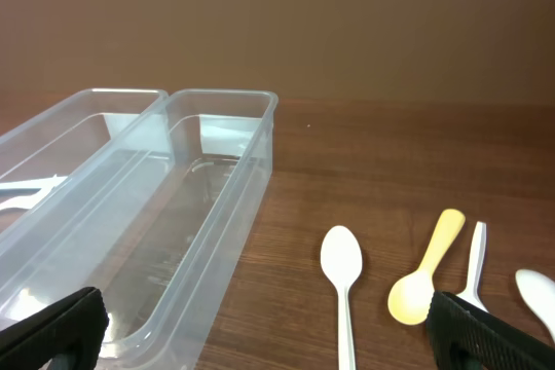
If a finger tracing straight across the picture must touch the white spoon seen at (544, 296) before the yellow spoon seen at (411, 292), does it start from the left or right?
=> Right.
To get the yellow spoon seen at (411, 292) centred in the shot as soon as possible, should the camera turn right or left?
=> Right.
